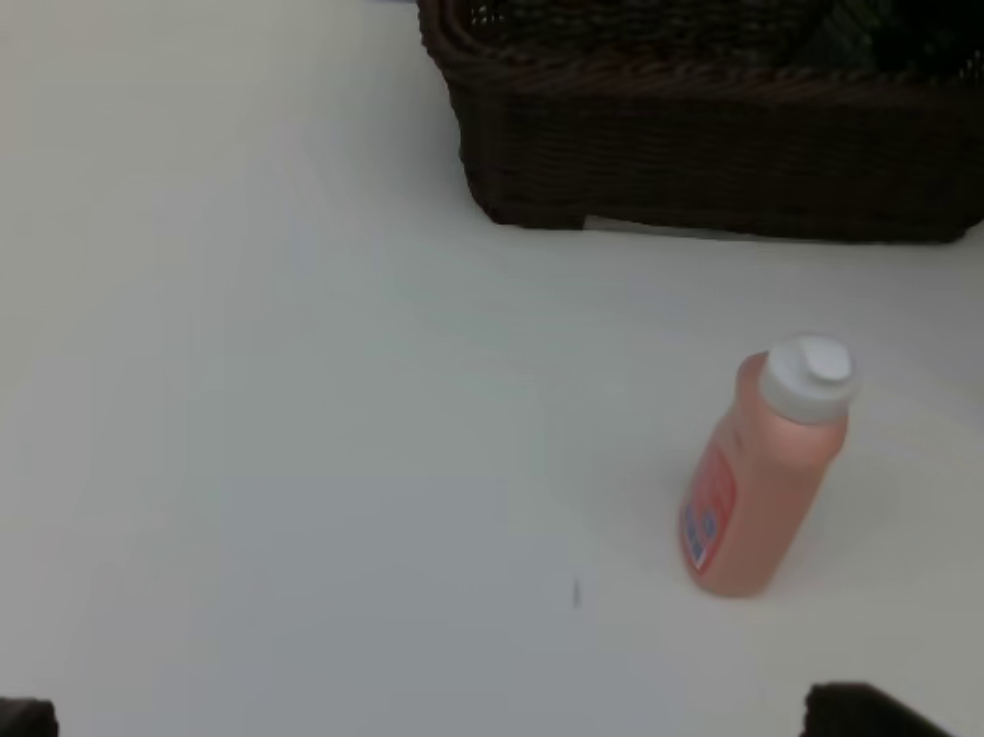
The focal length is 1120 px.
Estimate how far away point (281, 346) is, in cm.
48.5
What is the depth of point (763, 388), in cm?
34.1
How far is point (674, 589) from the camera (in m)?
0.414
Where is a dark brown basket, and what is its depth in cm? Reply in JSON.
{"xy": [652, 112], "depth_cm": 45.8}
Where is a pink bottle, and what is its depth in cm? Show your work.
Location: (775, 444)
Edges: (711, 440), (819, 485)
Span in the image = √((819 − 711)² + (485 − 440)²) = 117 px
Physical span ≈ 3.8 cm
Depth = focal length × physical span ÷ span in the image = 1120 × 3.8 ÷ 117 = 36.4 cm
